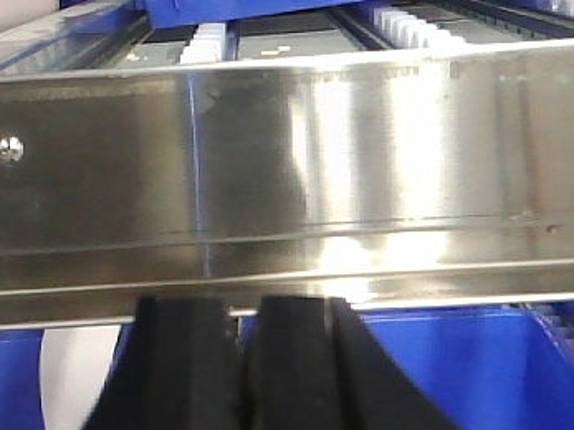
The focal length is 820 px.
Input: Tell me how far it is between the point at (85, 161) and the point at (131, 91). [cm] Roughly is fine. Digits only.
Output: 3
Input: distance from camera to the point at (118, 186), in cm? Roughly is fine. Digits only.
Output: 29
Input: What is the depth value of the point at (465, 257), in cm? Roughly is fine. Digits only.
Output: 31
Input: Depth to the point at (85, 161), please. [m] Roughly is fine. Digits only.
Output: 0.29
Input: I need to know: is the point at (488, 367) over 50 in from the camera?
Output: no
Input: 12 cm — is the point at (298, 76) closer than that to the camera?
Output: no
